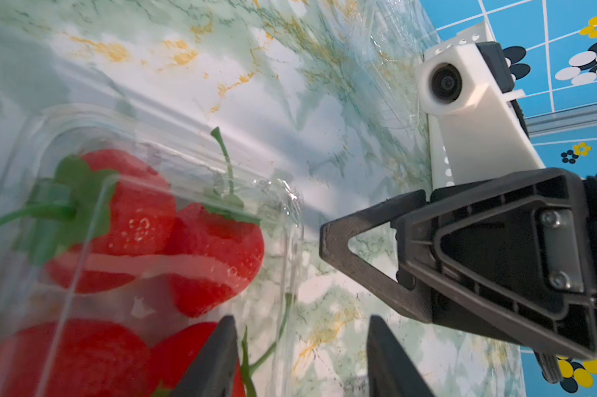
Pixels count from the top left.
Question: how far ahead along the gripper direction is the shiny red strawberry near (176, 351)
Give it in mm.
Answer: Roughly 11 millimeters

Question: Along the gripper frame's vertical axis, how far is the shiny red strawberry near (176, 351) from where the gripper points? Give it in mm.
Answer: Down 25 millimeters

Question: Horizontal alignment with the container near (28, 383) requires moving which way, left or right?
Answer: Left

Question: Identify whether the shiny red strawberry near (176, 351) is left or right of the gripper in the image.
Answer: Left

